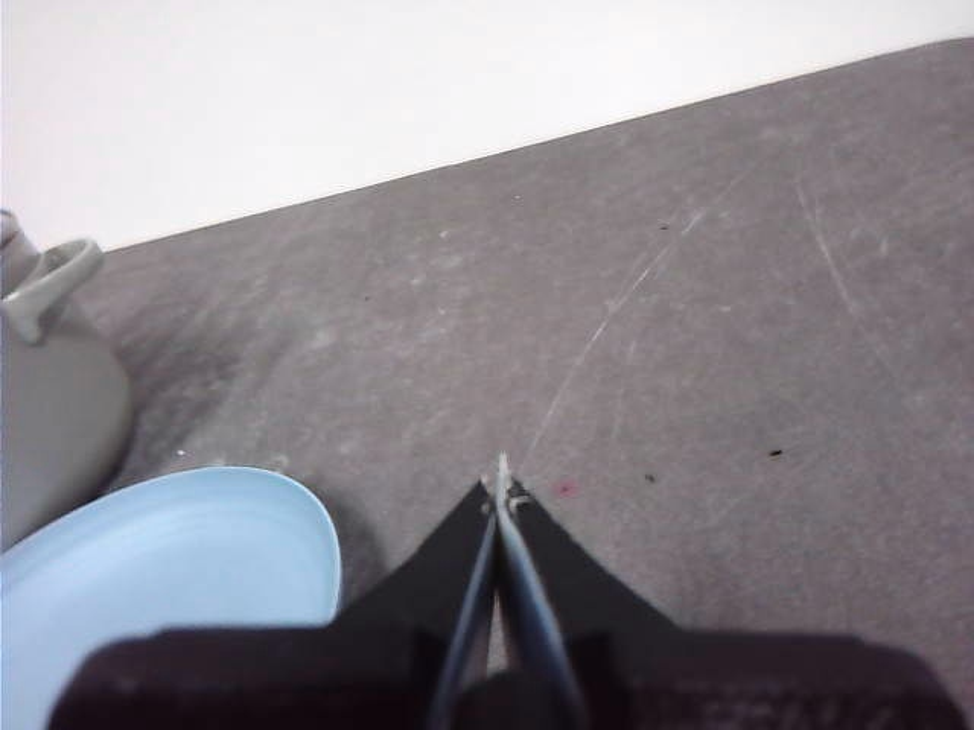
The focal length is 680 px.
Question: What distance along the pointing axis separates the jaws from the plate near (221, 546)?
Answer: Approximately 153 millimetres.

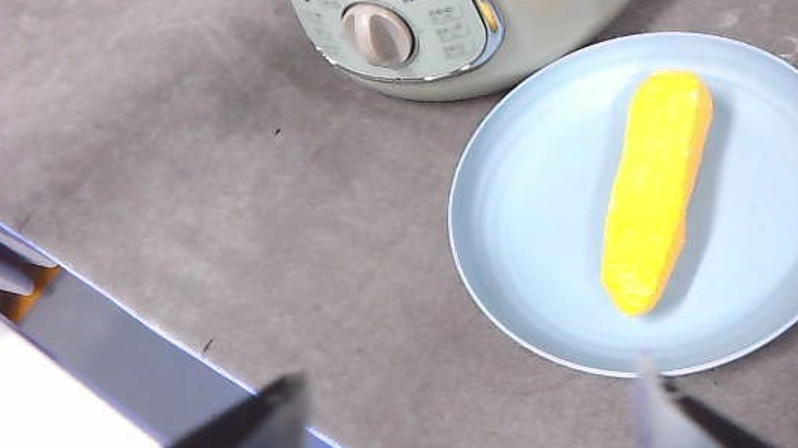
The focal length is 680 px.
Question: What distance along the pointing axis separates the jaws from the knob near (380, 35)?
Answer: Approximately 259 millimetres.

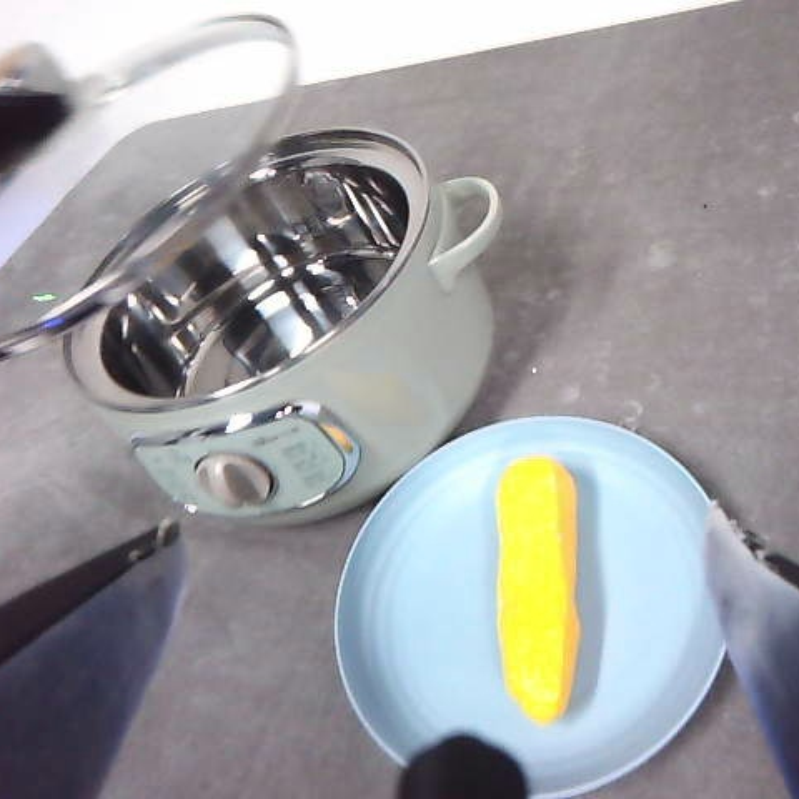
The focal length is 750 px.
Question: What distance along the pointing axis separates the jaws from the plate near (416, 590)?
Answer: Approximately 230 millimetres.

